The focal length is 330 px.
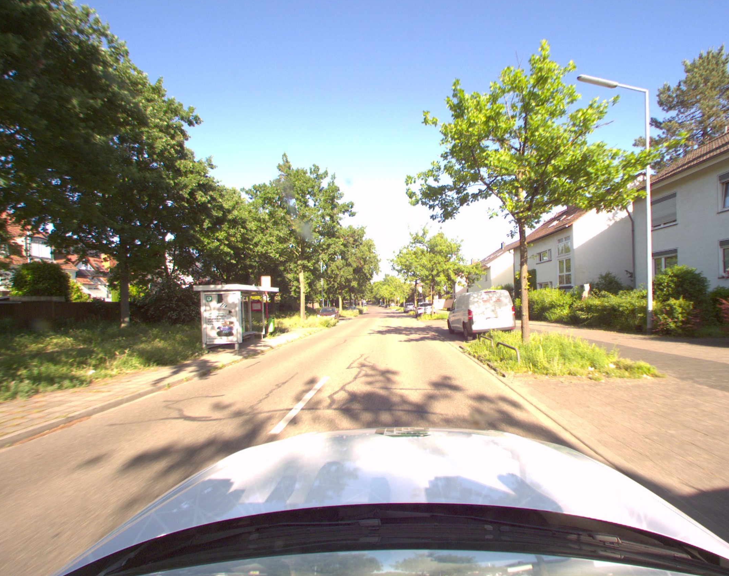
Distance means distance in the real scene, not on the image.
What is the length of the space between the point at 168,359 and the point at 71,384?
103 inches

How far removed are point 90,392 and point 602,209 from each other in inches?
479

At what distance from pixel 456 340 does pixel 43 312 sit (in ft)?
74.6

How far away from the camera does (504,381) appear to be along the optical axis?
19.9 ft

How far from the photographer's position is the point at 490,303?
39.8ft

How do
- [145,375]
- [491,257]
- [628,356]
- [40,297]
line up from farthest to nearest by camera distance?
[491,257] > [40,297] > [145,375] > [628,356]

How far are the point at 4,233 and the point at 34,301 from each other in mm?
6097

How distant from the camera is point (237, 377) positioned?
319 inches

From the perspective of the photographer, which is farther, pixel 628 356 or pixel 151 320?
pixel 151 320

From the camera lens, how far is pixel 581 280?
2375cm

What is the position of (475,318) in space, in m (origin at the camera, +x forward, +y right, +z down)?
(12.13, 4.24, 1.13)

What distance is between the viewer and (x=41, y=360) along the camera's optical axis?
8.72 metres

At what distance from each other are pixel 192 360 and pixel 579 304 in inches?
649

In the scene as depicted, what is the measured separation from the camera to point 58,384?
746cm

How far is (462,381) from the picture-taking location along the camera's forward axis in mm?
6234

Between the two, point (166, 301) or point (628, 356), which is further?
point (166, 301)

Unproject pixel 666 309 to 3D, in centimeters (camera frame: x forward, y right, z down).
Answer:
(991, 998, 68)

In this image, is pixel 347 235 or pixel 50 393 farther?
pixel 347 235

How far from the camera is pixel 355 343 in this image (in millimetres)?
12606

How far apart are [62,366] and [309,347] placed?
6732mm

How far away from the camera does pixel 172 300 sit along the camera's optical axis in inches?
1044

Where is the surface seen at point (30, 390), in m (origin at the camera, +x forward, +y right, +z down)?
(6.90, -6.26, 1.95)

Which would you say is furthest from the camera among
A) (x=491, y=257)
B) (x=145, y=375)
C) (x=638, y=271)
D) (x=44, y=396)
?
(x=491, y=257)
